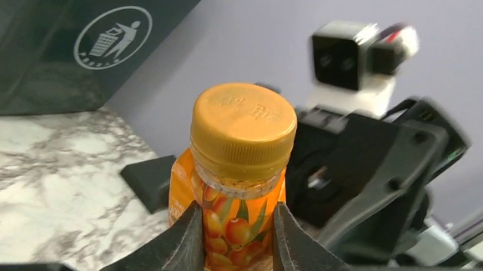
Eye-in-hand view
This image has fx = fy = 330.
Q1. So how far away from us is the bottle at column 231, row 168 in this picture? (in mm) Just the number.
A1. 111

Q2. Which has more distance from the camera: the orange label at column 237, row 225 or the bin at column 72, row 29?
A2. bin

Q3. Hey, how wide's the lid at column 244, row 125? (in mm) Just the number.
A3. 36

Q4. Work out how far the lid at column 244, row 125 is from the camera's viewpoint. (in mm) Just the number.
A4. 110

